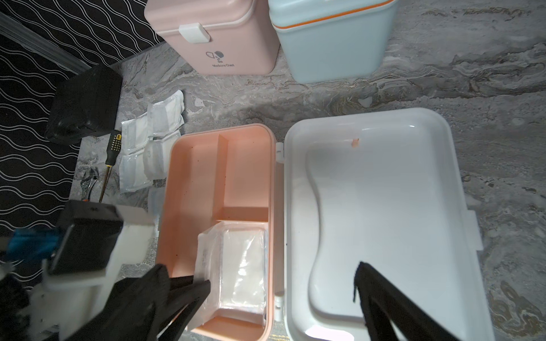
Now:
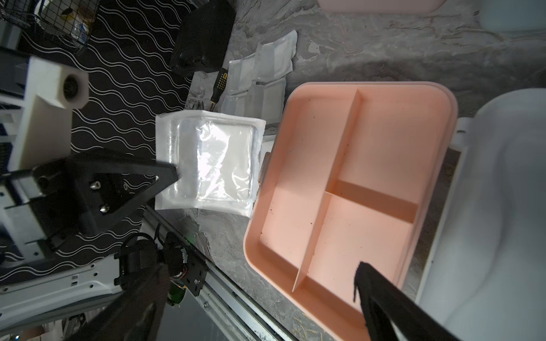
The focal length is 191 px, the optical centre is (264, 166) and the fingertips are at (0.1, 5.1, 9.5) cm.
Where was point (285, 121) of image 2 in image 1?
[171, 171]
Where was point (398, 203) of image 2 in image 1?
[259, 210]
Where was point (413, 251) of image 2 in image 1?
[272, 241]
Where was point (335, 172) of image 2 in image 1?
[219, 201]
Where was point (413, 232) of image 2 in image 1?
[269, 227]
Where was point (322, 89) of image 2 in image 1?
[196, 138]
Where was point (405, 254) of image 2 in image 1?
[269, 245]
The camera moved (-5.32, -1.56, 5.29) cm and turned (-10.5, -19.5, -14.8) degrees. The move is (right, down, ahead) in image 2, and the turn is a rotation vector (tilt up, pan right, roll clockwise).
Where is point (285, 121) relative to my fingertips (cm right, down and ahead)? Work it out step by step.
Same point in image 1: (171, 171)
Lens distortion: small
With the camera's turn undone = (171, 171) rotated by (10.5, 19.5, 14.8) degrees = (247, 123)
Disparity in x = 247 − 285 = -38 px
Pixels from centre = 247 − 264 = -17 px
Depth = (focal length × move right − pixels from centre × move ahead) / disparity = (191 × (-5.32) − (-17) × 5.29) / (-38) = (-1016.12 − (-89.93)) / (-38) = -926.19 / (-38) = 24.4 cm
Right of the camera ≈ 2.7 cm
Down from the camera ≈ -5.4 cm
From the fingertips = (right, down, depth) − fingertips = (2.7, -5.4, 24.4) − (0.1, 5.1, 9.5) = (2.6, -10.5, 14.9) cm
Would the fingertips close on that exact spot? no
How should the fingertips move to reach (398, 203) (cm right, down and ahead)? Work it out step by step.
Same point in image 1: (259, 210)
Lens distortion: small
With the camera's turn undone = (259, 210) rotated by (10.5, 19.5, 14.8) degrees = (318, 181)
Disparity in x = 318 − 398 = -80 px
Pixels from centre = 318 − 264 = 54 px
Depth = (focal length × move right − pixels from centre × move ahead) / disparity = (191 × (-5.32) − 54 × 5.29) / (-80) = (-1016.12 − 285.66) / (-80) = -1301.78 / (-80) = 16.3 cm
Right of the camera ≈ 11.5 cm
Down from the camera ≈ 2.9 cm
From the fingertips = (right, down, depth) − fingertips = (11.5, 2.9, 16.3) − (0.1, 5.1, 9.5) = (11.4, -2.2, 6.8) cm
Would the fingertips close on that exact spot? no
